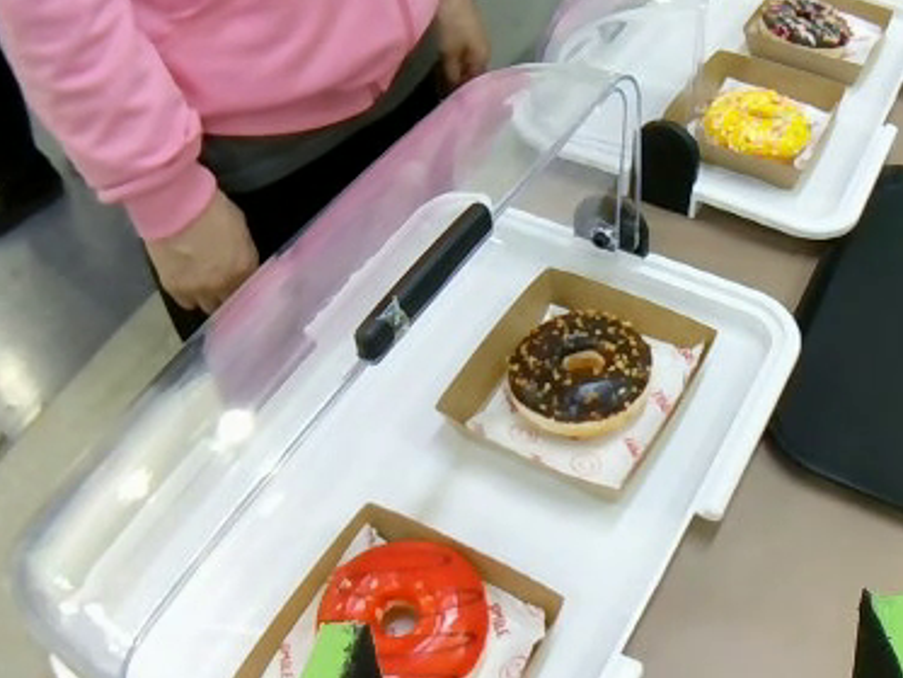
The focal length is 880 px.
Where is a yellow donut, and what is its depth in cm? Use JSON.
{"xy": [754, 122], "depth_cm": 72.0}
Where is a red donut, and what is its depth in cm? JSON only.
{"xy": [415, 584], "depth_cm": 44.9}
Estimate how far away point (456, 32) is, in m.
0.814
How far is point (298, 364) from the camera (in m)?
0.348
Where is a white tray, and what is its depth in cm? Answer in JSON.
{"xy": [383, 449], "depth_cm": 54.7}
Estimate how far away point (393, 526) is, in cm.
48.8
